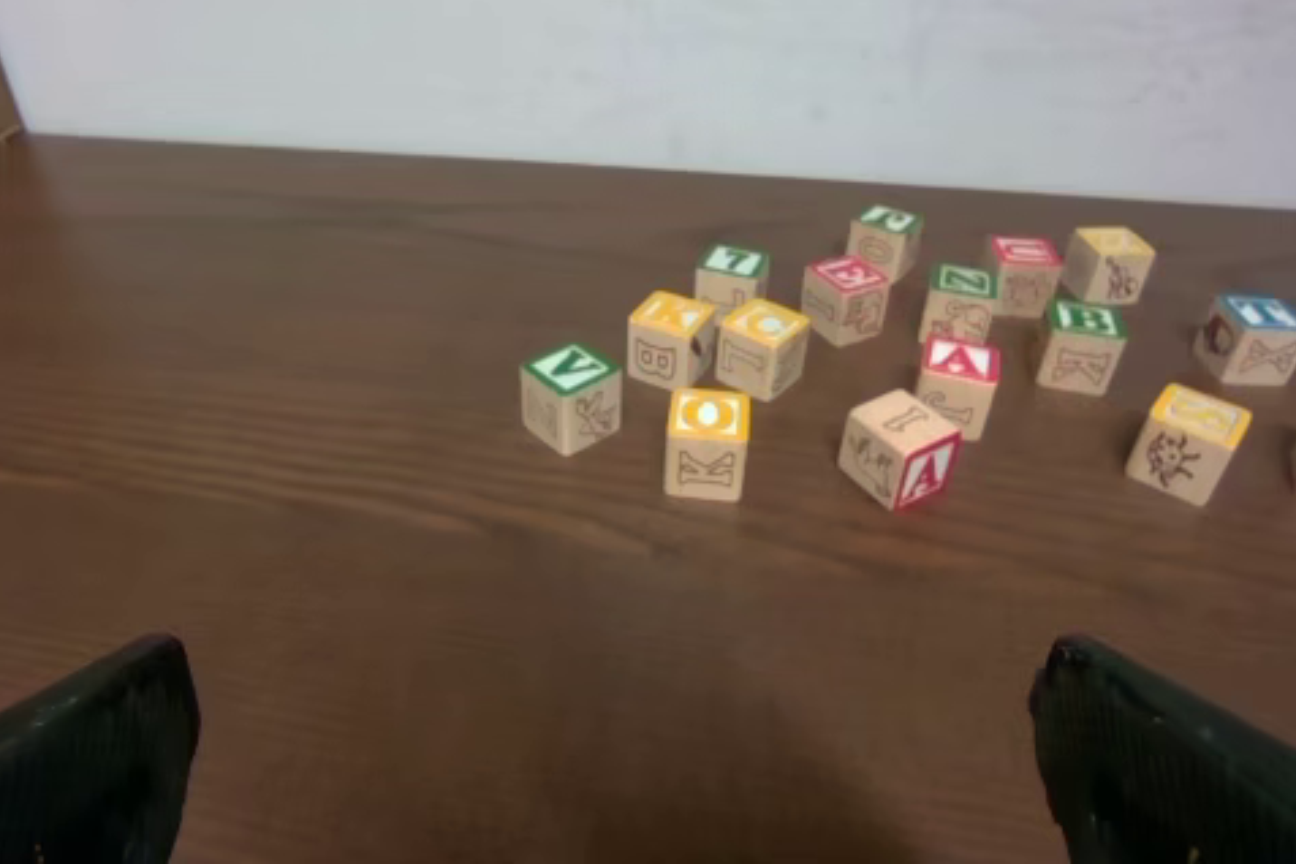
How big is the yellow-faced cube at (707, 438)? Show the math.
Actual size ~ 4.0 cm
Edges: (702, 499), (712, 393)
Apparent size = sqrt((712 - 702)**2 + (499 - 393)**2) = 106 px
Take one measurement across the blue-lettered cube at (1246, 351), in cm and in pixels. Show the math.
Actual size ~ 4.1 cm
Edges: (1231, 383), (1272, 301)
Apparent size = sqrt((1272 - 1231)**2 + (383 - 301)**2) = 92 px
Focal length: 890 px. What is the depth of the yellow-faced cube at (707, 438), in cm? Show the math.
Distance from the camera = focal length * actual size / apparent size = 890 * 4.0 / 106 = 33.6 cm
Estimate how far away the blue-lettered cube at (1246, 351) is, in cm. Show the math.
Distance from the camera = focal length * actual size / apparent size = 890 * 4.1 / 92 = 39.7 cm
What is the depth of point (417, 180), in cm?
58.8
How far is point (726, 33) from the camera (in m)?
0.551
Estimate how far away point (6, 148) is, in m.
0.637
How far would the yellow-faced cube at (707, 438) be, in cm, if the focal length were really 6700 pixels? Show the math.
Distance from the camera = focal length * actual size / apparent size = 6700 * 4.0 / 106 = 252.8 cm
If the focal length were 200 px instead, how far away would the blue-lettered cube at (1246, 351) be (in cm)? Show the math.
Distance from the camera = focal length * actual size / apparent size = 200 * 4.1 / 92 = 8.9 cm
